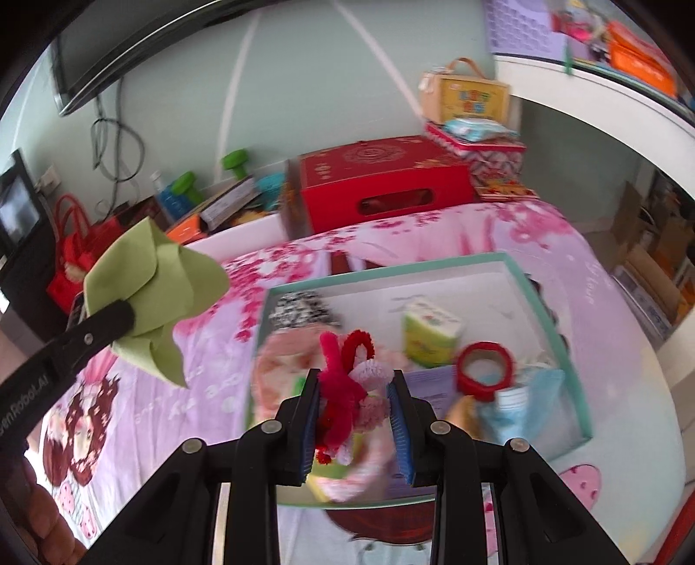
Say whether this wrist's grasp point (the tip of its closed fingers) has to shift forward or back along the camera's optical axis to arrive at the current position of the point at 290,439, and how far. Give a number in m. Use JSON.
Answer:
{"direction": "back", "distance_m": 0.056}

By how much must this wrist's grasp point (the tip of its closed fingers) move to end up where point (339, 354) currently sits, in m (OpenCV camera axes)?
(-0.006, -0.017, -0.019)

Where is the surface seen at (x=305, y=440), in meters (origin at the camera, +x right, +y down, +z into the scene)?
(-0.014, 0.041, 0.074)

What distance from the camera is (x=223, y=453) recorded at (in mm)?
67

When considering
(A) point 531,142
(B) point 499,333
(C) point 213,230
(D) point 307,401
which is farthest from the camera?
(A) point 531,142

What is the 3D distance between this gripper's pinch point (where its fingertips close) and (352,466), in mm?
66

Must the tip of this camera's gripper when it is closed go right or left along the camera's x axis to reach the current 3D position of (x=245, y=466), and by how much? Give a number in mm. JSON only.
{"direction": "left", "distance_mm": 29}

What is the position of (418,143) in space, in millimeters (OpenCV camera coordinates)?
(158, -388, 534)

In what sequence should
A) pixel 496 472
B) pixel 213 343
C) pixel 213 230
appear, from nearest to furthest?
pixel 496 472
pixel 213 343
pixel 213 230

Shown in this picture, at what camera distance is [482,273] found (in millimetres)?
292

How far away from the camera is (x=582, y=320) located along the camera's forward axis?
0.222 m

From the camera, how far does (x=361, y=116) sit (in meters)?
0.544

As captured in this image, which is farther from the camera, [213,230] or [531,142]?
[531,142]

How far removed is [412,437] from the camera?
7.3 centimetres

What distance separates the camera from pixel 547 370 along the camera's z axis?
0.190 meters

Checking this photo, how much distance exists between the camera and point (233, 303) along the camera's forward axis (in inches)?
13.13

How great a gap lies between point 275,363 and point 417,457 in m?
0.122

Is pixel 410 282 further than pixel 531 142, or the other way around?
pixel 531 142

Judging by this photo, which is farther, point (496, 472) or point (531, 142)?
point (531, 142)

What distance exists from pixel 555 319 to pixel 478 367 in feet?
0.381

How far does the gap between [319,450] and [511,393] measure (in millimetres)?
134

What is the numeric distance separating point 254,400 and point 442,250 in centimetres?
28.2

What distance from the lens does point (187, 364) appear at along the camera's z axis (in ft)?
0.927

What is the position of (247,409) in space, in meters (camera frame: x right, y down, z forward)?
(-0.091, 0.089, 0.208)

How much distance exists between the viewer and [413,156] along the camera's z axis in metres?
0.473

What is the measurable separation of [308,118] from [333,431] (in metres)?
0.674

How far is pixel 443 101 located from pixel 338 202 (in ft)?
1.189
